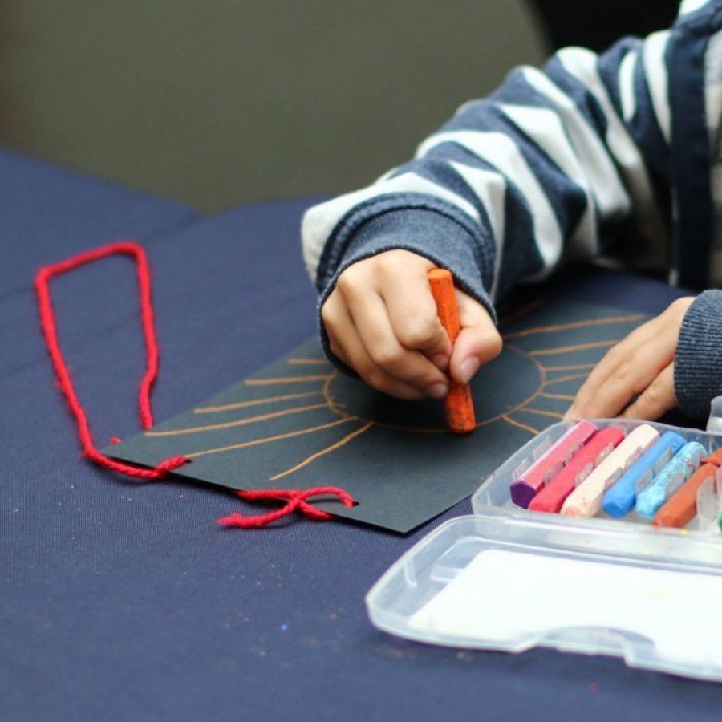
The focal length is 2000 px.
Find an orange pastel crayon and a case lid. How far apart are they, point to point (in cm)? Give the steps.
Orange pastel crayon: at (452, 325), depth ~ 81.5 cm
Case lid: at (620, 598), depth ~ 67.8 cm
Offset in the image plane ~ 11.7 cm
Depth offset = 81.5 - 67.8 = 13.7 cm
Distance = sqrt(offset in the image plane**2 + depth offset**2) = sqrt(11.7**2 + 13.7**2) = 18.0 cm
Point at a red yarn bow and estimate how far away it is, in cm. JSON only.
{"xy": [285, 510], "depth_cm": 74.5}
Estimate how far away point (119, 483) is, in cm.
78.2
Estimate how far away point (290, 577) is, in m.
0.709
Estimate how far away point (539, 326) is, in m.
0.904
